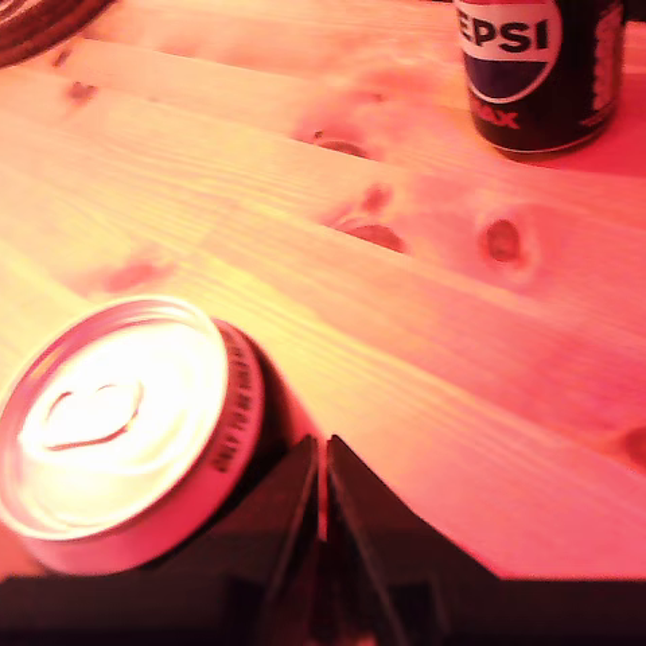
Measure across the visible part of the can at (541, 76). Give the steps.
True size ≈ 6.3 cm
Edges: (466, 76), (621, 76)
Apparent size = 621 - 466 = 155 px
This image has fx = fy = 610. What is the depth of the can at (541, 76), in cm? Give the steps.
Depth = focal length × true size / apparent size = 610 × 6.3 / 155 = 24.8 cm
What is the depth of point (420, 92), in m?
0.337
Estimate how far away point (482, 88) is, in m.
0.264
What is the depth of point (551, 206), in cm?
26.3
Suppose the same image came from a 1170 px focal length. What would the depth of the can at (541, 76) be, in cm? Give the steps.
Depth = focal length × true size / apparent size = 1170 × 6.3 / 155 = 47.6 cm
